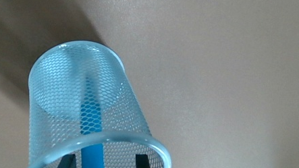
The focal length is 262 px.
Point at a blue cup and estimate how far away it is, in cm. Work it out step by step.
Pixel: (81, 113)
Endpoints: (29, 161), (138, 105)
Span in the image = √((138 − 29)² + (161 − 105)²) = 123 px
Actual span ≈ 6.7 cm
Depth = focal length × actual span / span in the image = 262 × 6.7 / 123 = 14.3 cm
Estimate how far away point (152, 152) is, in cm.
16.8
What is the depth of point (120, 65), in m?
0.202
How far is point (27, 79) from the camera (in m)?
0.204
